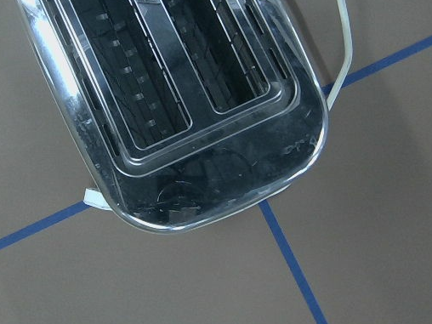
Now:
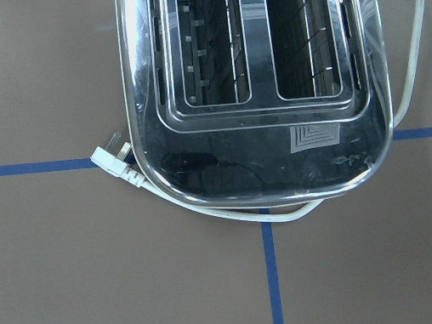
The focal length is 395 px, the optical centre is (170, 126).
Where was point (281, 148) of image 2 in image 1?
[233, 158]
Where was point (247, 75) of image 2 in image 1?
[182, 102]
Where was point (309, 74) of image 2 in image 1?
[242, 73]
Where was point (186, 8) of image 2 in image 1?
[116, 42]
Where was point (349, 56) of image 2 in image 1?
[266, 52]
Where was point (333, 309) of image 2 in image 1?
[347, 255]
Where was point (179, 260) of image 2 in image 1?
[196, 261]
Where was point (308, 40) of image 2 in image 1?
[230, 42]
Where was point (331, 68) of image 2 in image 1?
[255, 67]
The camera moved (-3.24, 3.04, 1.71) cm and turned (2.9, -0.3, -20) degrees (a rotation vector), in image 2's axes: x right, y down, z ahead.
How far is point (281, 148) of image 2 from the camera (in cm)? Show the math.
Match in image 1: (233, 158)
Lens distortion: small
Corrected for the turn = (233, 158) rotated by (-2.9, 0.3, 20) degrees = (217, 198)
Parallax in x = 217 - 281 = -64 px
Pixels from centre = 217 - 170 = 47 px
Depth = (focal length × move right - pixels from centre × move ahead) / parallax = (395 × (-3.24) - 47 × 1.71) / (-64) = (-1279.8 - 80.37) / (-64) = -1360.17 / (-64) = 21.3 cm
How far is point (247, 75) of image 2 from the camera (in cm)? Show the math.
Match in image 1: (182, 102)
Lens distortion: small
Corrected for the turn = (182, 102) rotated by (-2.9, 0.3, 20) degrees = (188, 128)
Parallax in x = 188 - 247 = -59 px
Pixels from centre = 188 - 170 = 18 px
Depth = (focal length × move right - pixels from centre × move ahead) / parallax = (395 × (-3.24) - 18 × 1.71) / (-59) = (-1279.8 - 30.78) / (-59) = -1310.58 / (-59) = 22.2 cm
